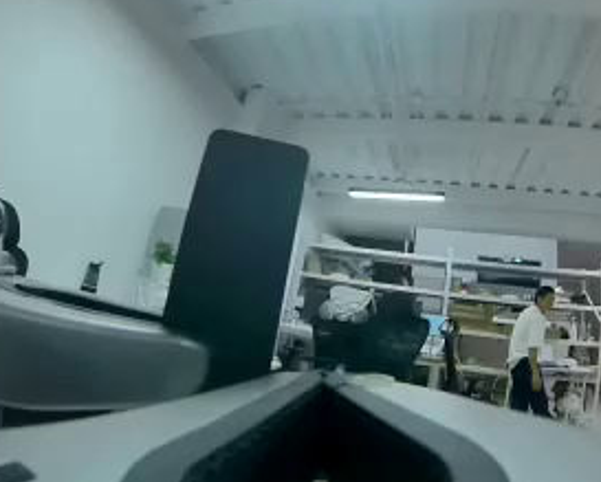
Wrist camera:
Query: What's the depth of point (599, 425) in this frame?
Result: ~267 cm
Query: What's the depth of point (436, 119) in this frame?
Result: ~271 cm
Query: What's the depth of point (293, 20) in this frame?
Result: ~176 cm
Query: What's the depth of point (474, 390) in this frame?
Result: ~227 cm
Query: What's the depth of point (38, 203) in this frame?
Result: ~145 cm
